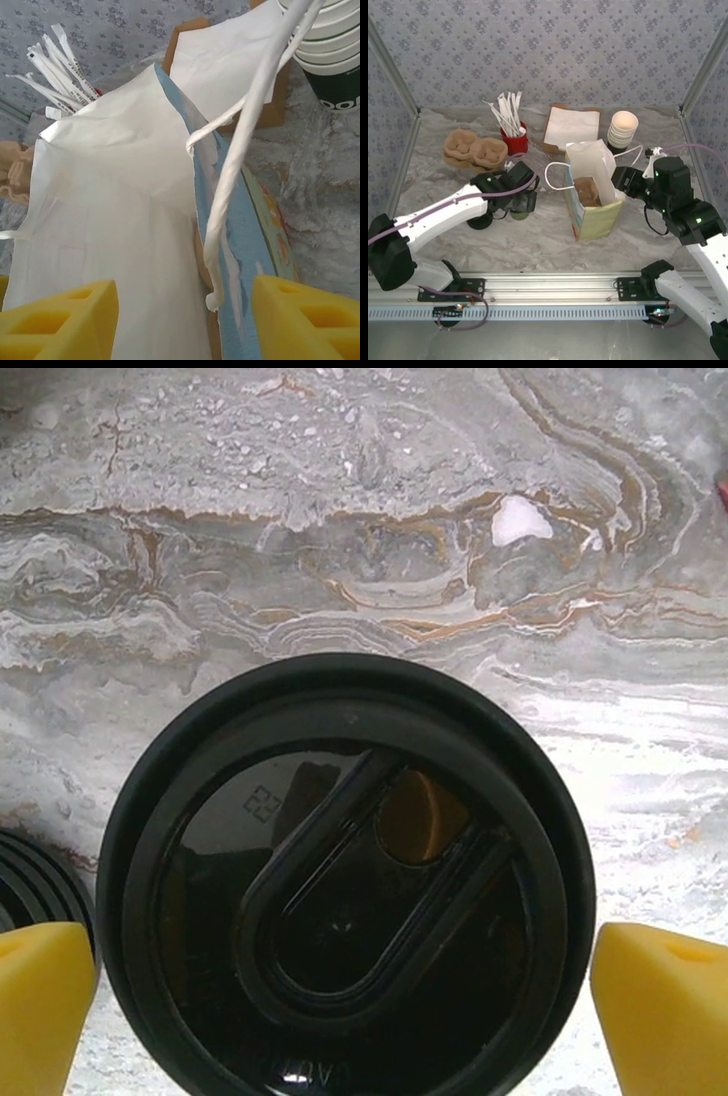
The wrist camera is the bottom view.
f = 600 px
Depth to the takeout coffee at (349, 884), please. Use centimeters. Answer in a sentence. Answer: The camera is separated from the takeout coffee at (349, 884) by 9.9cm.
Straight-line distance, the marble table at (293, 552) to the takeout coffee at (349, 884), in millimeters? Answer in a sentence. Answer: The direct distance between the marble table at (293, 552) and the takeout coffee at (349, 884) works out to 150mm.
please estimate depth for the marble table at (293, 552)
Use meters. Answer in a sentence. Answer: Relative to the camera, the marble table at (293, 552) sits at a depth of 0.216m.
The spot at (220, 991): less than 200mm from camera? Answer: yes
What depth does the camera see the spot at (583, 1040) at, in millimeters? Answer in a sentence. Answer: Relative to the camera, the spot at (583, 1040) sits at a depth of 216mm.
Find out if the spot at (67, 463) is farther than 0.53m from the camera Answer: no
